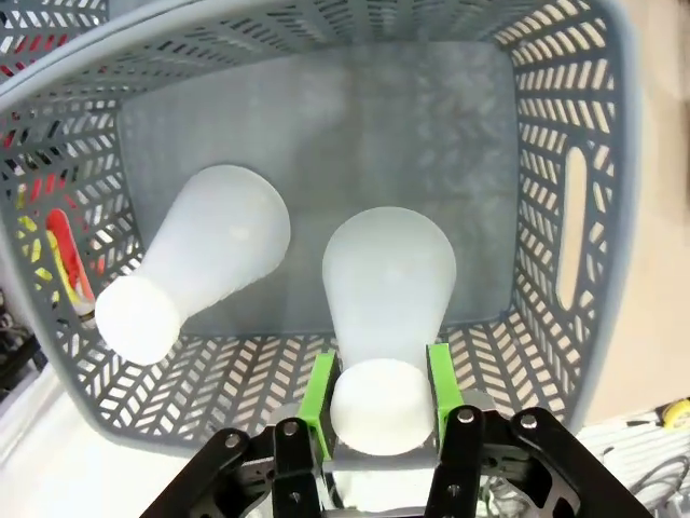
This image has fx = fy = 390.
what is distance of the point at column 604, row 430 to the camera
In centimeters, please.

about 51.4 centimetres

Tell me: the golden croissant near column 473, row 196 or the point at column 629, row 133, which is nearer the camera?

No golden croissant in view, so I can't say.

If you stretched a string from the point at column 302, row 31 straight to the white conical flask near column 385, row 280, how long would it be? In centimeters, please.

about 12.6 centimetres

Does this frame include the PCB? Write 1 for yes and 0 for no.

0

